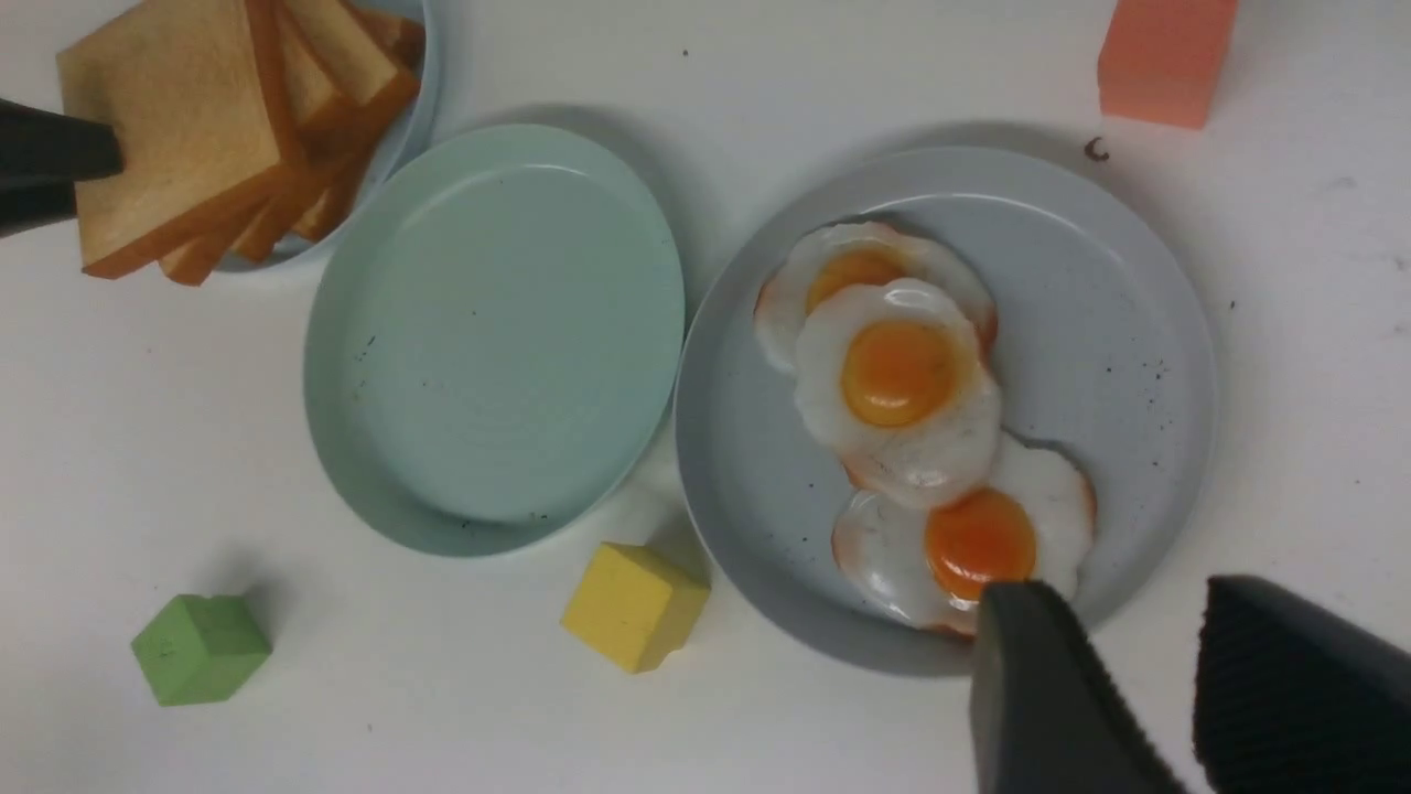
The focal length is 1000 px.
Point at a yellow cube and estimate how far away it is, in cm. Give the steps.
Pixel: (634, 603)
Opposite edges: (583, 575), (685, 640)
Span in the image = sqrt((685 - 583)^2 + (640 - 575)^2) = 121 px
Real span: about 4.7 cm
Depth = focal length * real span / span in the image = 1000 * 4.7 / 121 = 38.8 cm
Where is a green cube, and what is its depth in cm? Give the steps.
Pixel: (198, 648)
Opposite edges: (176, 595), (226, 699)
Span in the image = sqrt((226 - 176)^2 + (699 - 595)^2) = 115 px
Real span: about 5.4 cm
Depth = focal length * real span / span in the image = 1000 * 5.4 / 115 = 47.0 cm
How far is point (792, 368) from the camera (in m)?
0.377
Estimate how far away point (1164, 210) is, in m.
0.348
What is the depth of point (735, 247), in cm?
40.7
